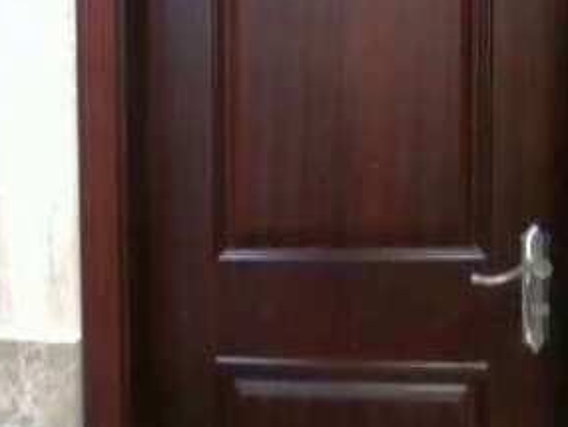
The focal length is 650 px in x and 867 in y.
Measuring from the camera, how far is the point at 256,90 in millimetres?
1086

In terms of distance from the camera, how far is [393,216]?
3.467 ft

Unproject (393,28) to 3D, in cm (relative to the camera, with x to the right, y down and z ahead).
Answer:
(17.4, -22.1, 106.7)

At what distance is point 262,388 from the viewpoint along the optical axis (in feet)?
3.510

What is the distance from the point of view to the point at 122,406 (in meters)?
0.986

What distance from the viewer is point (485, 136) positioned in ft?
3.429

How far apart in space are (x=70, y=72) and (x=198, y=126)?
21.6cm

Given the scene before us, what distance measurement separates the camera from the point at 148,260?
1.088 metres

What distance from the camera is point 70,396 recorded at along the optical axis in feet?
3.276

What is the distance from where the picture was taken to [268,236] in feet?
3.530

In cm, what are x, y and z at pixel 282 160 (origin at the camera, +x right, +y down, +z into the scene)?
(-0.5, -6.4, 107.8)

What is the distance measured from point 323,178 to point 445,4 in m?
0.280

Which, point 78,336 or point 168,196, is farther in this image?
point 168,196

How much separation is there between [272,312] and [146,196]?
0.257m

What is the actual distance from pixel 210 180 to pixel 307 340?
25.7cm

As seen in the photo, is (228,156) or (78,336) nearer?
(78,336)

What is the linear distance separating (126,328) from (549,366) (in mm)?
659

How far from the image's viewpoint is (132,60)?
104.1cm

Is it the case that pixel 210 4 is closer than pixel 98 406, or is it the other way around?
pixel 98 406

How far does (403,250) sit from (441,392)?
0.589 ft

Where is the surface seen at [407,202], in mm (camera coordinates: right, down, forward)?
(196, -12, 1055)
